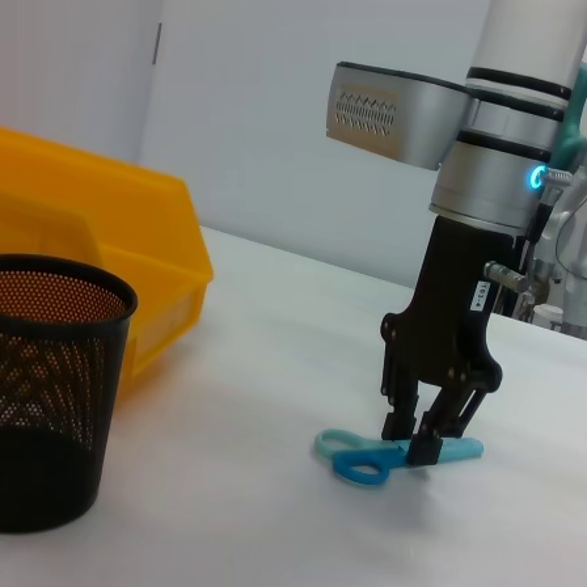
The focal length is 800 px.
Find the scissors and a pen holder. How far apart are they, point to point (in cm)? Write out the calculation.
Scissors: at (350, 452), depth ≈ 47.4 cm
Pen holder: at (36, 363), depth ≈ 33.3 cm
Gap in the image plane ≈ 15.8 cm
Depth gap = 47.4 − 33.3 = 14.1 cm
Total distance = √(gap in the image plane² + depth gap²) = √(15.8² + 14.1²) = 21.2 cm
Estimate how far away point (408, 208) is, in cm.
85.3
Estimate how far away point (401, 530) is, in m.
0.426
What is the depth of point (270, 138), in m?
0.872
